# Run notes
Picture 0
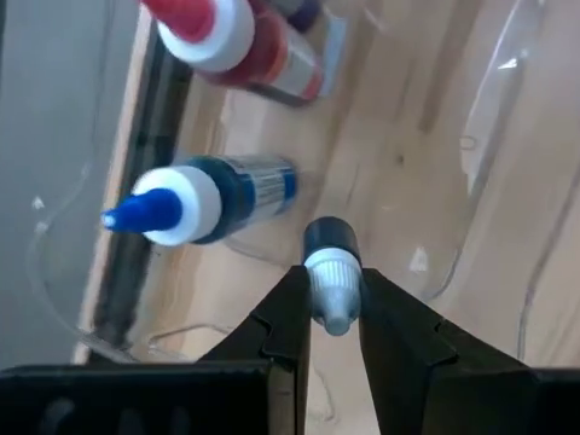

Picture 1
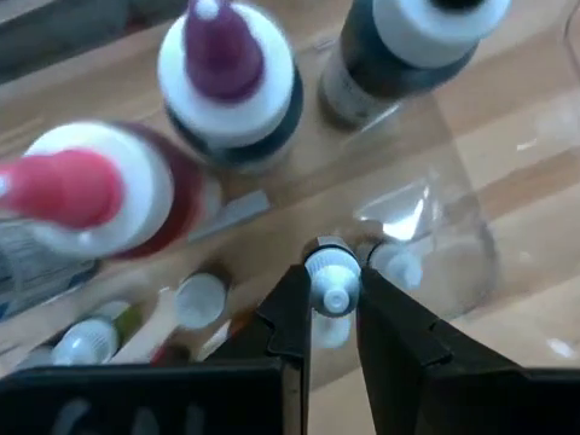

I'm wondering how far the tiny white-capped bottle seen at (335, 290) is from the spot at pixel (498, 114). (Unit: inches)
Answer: 5.5 inches
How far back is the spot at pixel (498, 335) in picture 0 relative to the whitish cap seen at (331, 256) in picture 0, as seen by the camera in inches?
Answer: 3.5 inches
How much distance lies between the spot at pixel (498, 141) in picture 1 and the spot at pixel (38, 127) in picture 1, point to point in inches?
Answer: 8.2 inches
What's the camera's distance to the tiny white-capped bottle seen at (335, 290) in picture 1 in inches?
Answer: 3.8 inches
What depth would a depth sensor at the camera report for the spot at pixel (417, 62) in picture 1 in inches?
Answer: 3.8 inches
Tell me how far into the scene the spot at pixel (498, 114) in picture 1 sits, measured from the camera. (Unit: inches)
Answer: 7.1 inches
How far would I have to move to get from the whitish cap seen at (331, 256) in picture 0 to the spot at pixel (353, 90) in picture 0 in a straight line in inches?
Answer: 4.9 inches
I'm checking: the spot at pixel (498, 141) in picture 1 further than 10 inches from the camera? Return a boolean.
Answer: False
